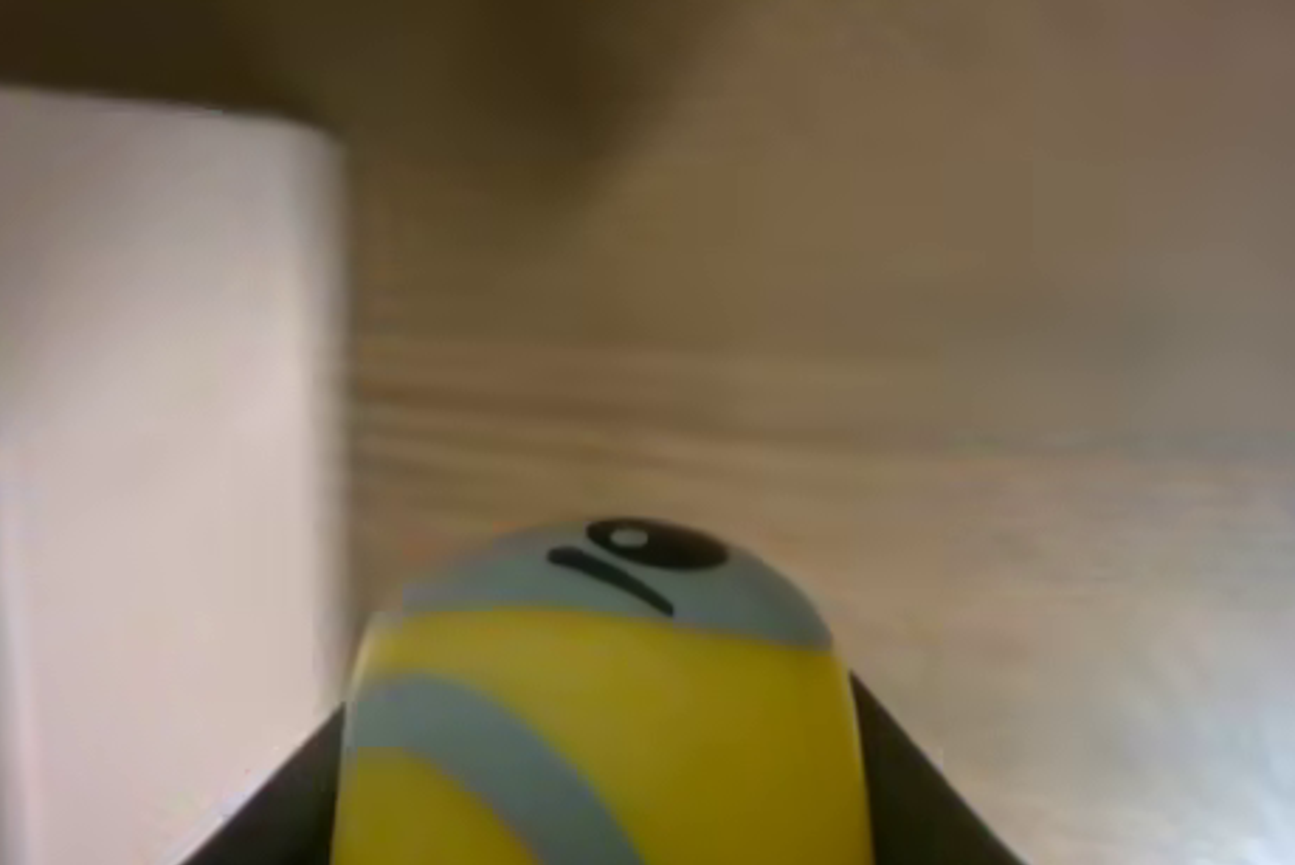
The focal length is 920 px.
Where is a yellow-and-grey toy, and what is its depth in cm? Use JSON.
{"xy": [598, 733], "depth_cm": 7.1}
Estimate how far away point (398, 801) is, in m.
0.071
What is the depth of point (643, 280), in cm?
19.8
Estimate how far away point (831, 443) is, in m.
0.190
